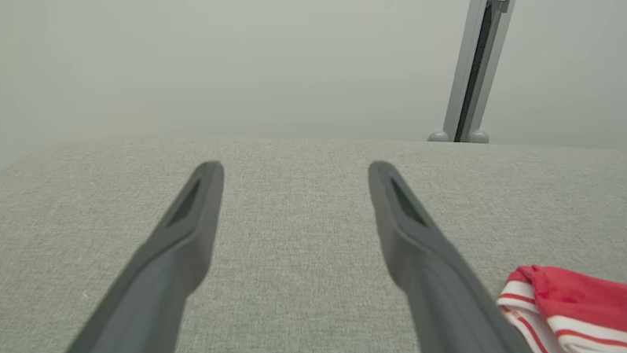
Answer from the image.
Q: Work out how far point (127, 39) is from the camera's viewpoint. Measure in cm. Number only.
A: 66.8
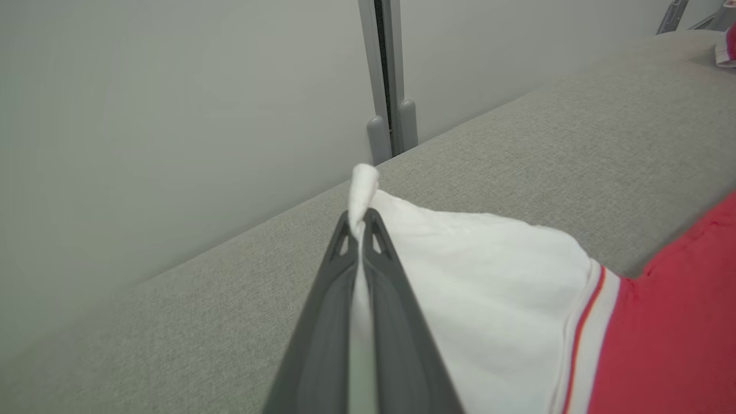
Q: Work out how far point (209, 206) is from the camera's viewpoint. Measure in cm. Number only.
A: 38.7
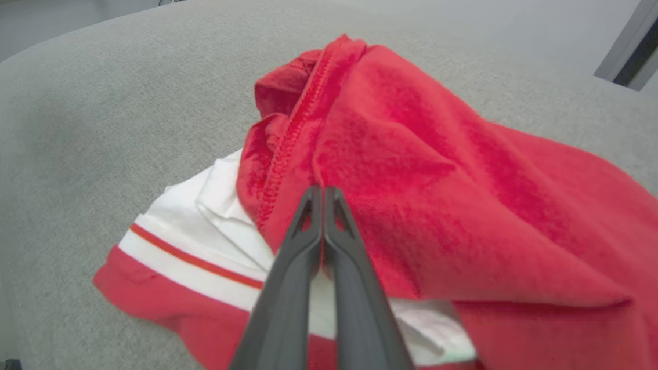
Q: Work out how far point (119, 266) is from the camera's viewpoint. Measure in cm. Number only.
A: 12.0
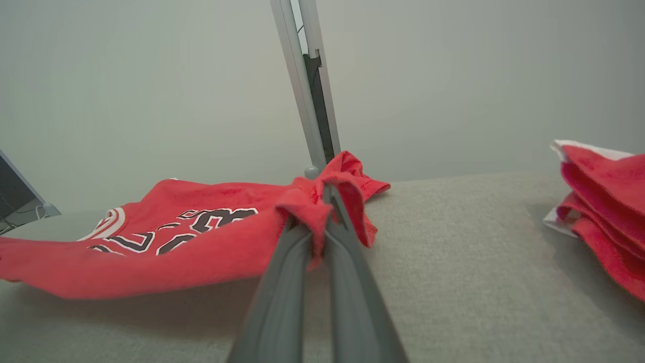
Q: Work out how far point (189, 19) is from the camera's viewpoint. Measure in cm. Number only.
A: 48.6
